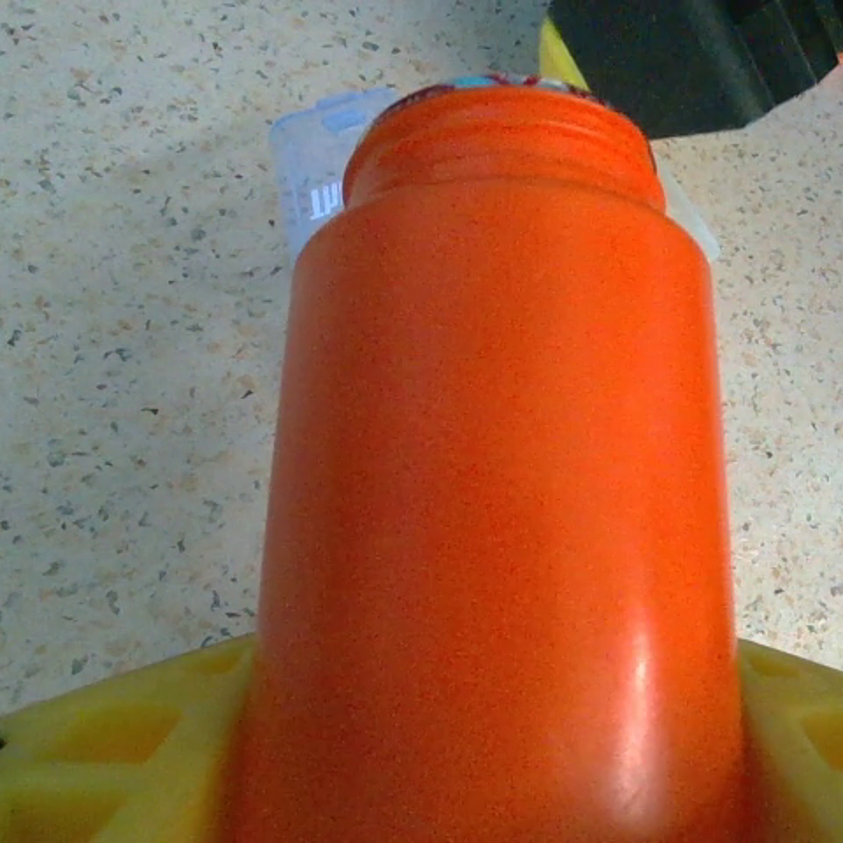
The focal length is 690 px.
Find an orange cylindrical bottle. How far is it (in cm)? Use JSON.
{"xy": [496, 475], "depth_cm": 5.9}
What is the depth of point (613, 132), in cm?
7.6
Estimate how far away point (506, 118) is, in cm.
7.1
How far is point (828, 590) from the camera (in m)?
0.20
